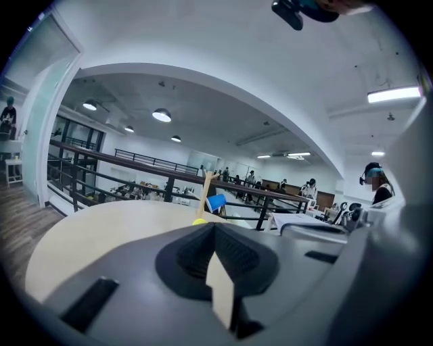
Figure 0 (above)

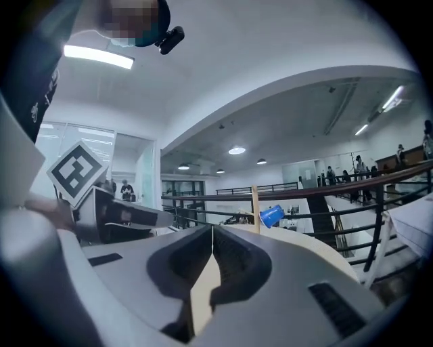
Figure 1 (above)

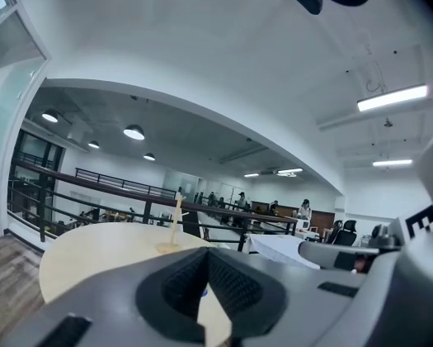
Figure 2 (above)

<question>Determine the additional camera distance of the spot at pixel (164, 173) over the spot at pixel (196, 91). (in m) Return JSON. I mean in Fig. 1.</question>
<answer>{"value_m": 3.13}</answer>
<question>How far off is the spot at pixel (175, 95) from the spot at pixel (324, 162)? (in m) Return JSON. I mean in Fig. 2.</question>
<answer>{"value_m": 3.83}</answer>
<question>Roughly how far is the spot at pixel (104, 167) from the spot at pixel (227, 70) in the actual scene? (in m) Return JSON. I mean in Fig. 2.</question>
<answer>{"value_m": 6.55}</answer>
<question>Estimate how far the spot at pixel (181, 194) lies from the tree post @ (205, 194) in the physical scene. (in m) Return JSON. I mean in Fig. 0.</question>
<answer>{"value_m": 0.71}</answer>
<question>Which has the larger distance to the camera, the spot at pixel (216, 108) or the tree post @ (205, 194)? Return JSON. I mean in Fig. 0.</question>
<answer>{"value": "spot at pixel (216, 108)"}</answer>
